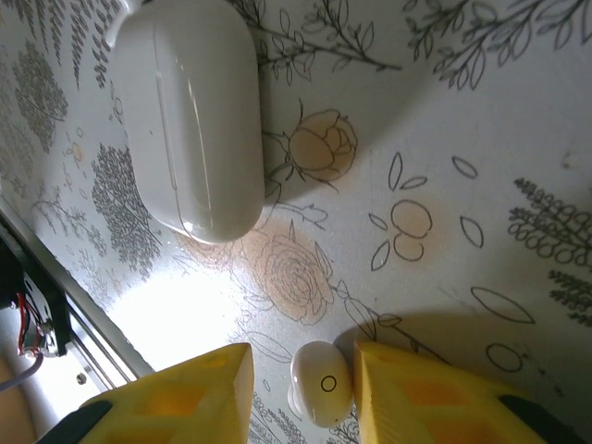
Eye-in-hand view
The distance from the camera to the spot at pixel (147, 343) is nineteen centimetres.
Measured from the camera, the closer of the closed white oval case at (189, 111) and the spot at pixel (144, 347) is the closed white oval case at (189, 111).
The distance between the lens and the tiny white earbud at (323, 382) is nine centimetres.
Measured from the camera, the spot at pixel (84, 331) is twenty-six centimetres away.
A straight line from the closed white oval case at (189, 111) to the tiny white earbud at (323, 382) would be seven centimetres long.
